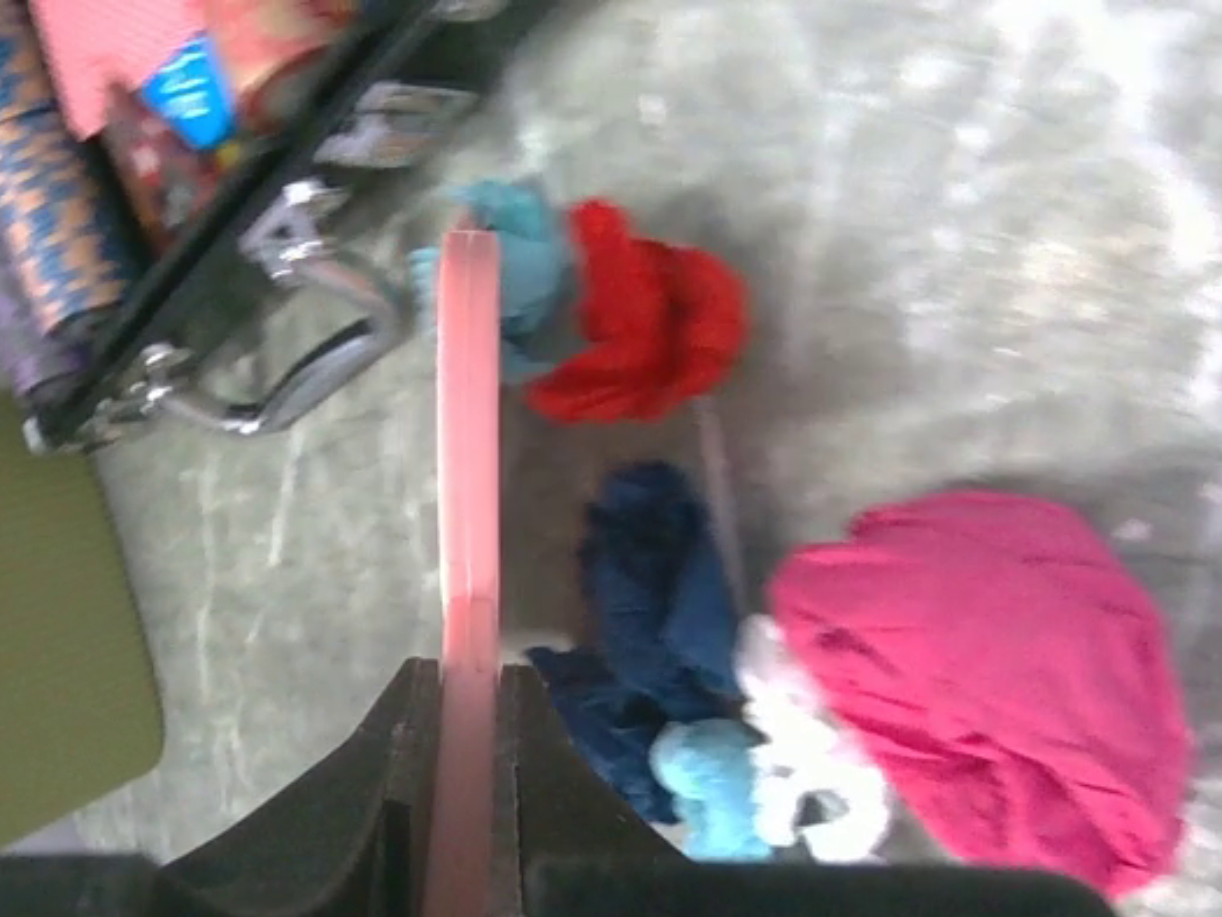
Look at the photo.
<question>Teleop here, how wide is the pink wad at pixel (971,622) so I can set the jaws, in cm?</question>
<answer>6.9</answer>
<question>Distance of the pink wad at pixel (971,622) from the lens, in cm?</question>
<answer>15.3</answer>
